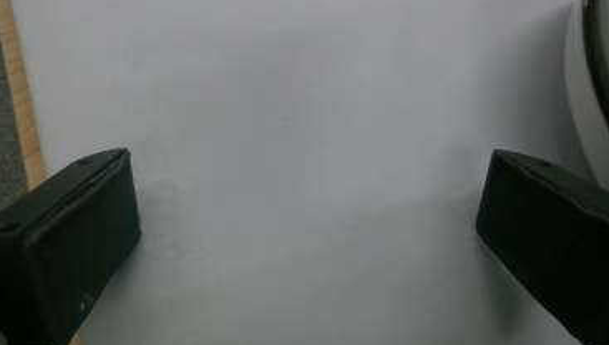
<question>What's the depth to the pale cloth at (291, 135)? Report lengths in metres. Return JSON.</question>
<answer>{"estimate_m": 0.136}</answer>
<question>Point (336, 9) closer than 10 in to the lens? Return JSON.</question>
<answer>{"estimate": true}</answer>
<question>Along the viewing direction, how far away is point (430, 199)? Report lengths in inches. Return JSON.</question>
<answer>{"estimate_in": 5.1}</answer>
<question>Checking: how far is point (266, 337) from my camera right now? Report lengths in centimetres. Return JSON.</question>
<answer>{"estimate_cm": 11.4}</answer>
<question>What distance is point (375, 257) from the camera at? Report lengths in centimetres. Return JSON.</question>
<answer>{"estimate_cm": 12.3}</answer>
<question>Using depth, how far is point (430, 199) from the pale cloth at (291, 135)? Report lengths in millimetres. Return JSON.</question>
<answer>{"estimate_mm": 55}</answer>
